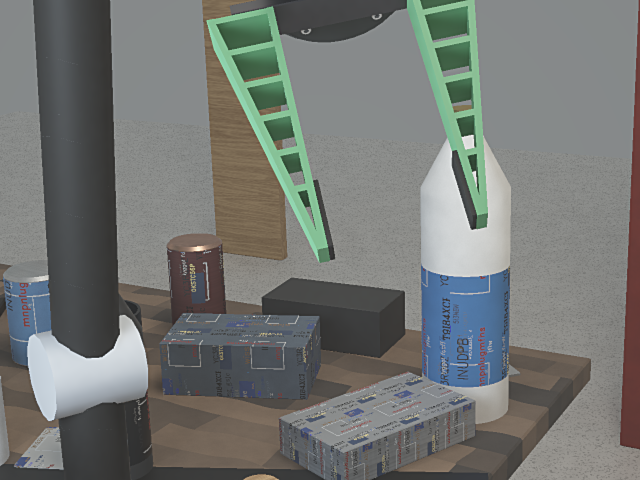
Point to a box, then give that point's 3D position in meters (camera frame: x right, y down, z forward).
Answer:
(343, 313), at (0.027, 0.084, 1.351)

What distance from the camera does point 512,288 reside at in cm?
367.3

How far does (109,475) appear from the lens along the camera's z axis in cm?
88.3

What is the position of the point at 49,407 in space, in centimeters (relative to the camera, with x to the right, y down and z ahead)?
(-19.8, 12.2, 85.9)

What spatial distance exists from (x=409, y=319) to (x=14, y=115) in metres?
4.22

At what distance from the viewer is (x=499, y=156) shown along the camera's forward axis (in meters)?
5.48

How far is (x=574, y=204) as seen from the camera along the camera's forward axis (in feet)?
15.14

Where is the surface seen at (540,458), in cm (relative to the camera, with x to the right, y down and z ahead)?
(48.3, 47.9, 257.6)

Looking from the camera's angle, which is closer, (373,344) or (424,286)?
(424,286)

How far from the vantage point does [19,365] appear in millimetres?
1362

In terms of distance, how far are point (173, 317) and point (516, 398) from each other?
42.9cm

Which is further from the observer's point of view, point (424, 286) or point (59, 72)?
point (424, 286)

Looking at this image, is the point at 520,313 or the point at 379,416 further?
the point at 520,313

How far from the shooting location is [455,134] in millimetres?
488

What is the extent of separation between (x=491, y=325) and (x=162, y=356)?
35.4 cm

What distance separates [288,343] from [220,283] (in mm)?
193

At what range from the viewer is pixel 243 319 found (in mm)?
1311

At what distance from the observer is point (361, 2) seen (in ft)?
1.76
